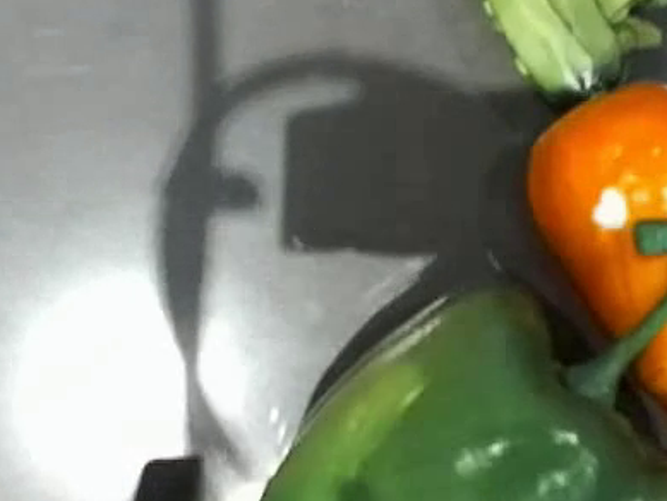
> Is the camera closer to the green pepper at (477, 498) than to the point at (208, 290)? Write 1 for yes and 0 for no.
1
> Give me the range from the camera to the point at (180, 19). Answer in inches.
11.5 inches.
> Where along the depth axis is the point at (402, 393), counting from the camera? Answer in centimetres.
23.7 centimetres.
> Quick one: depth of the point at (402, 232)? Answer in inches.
11.7 inches.
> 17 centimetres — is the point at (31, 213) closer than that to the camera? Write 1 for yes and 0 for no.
0
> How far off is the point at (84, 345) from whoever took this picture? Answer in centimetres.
30.0 centimetres.
